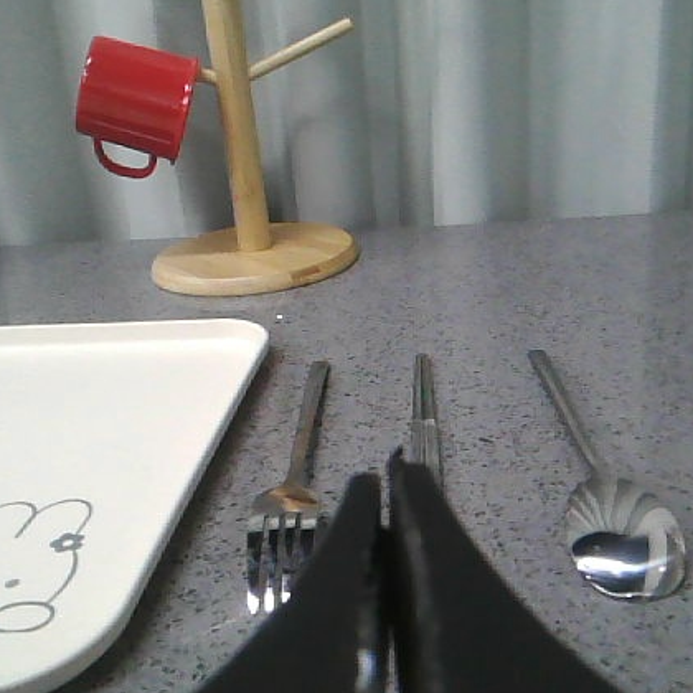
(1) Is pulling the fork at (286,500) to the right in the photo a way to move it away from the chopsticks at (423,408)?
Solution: no
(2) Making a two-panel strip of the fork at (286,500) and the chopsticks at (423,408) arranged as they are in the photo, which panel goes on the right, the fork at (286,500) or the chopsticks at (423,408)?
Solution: the chopsticks
